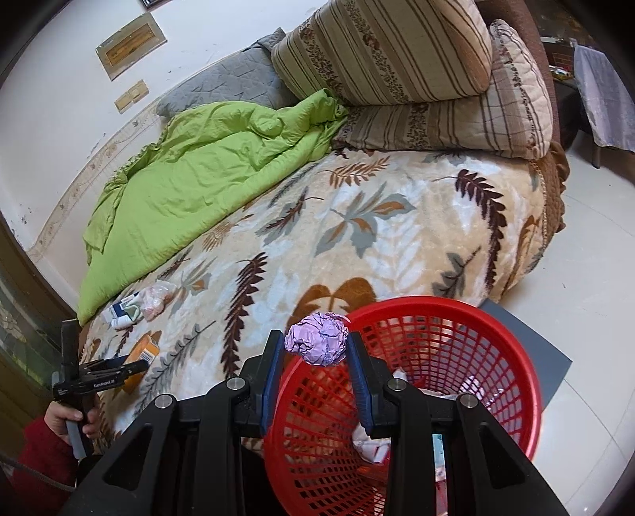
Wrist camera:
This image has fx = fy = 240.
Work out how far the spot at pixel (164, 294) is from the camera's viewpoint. 44.1 cm.
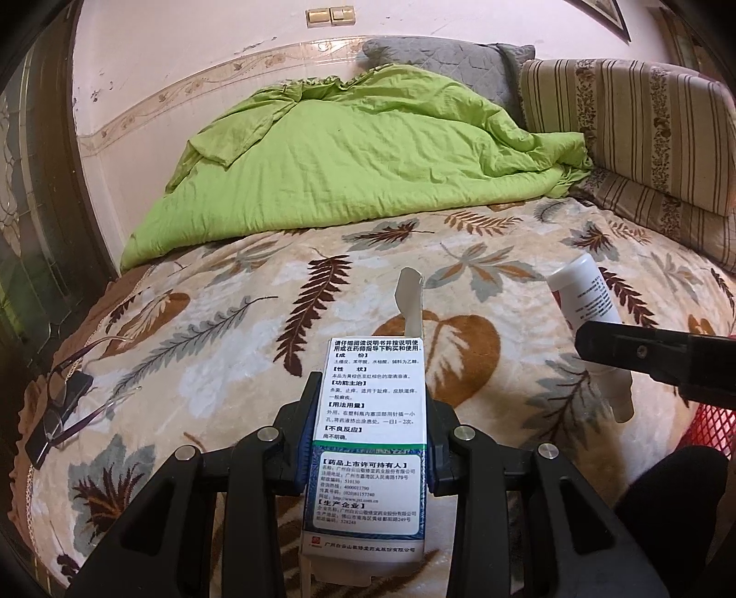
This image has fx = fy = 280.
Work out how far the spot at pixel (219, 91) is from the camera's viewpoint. 65.8 cm.
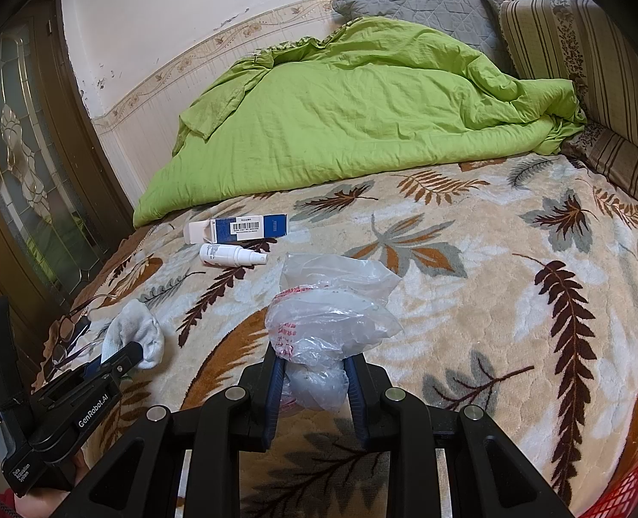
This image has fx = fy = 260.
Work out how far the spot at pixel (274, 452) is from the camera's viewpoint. 13.9 cm.
